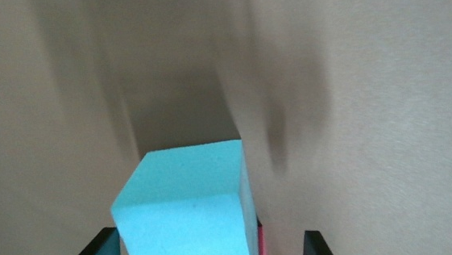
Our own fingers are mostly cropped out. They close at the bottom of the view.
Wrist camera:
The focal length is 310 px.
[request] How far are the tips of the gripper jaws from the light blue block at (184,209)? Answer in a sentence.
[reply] Right now, the light blue block at (184,209) is 4.5 centimeters from the gripper tips.
